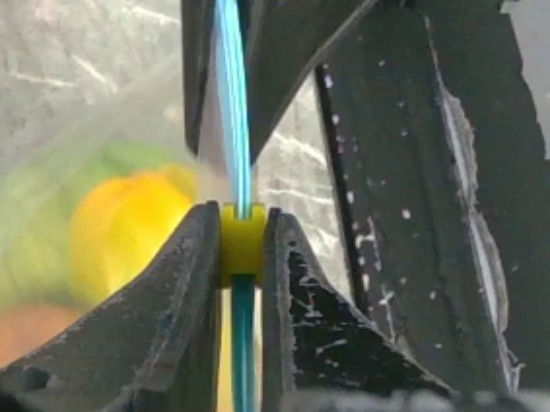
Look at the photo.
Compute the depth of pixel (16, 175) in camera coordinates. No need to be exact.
38 centimetres

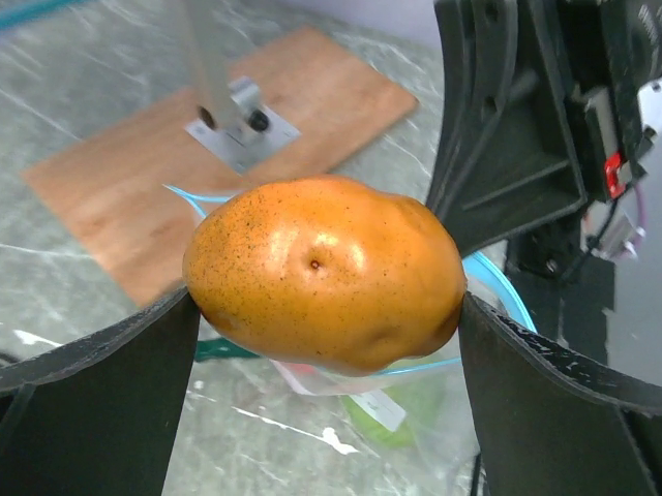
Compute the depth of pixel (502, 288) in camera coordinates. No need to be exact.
22 centimetres

